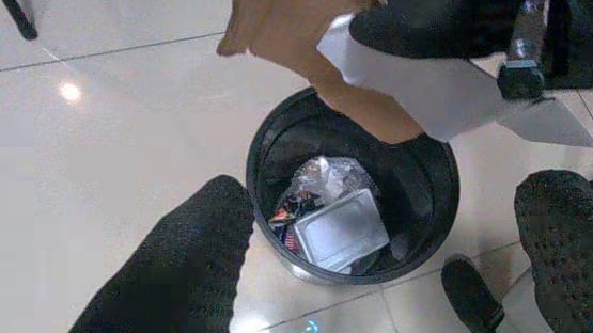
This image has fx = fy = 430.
Would the white container at <343, 233> turn out too wide for fingers spreading to 21 cm? Answer: Nope.
To get to the round black rubbish bin at <414, 174>, what vertical direction in the photo does the white container at <343, 233> need to move in? Answer: Up.
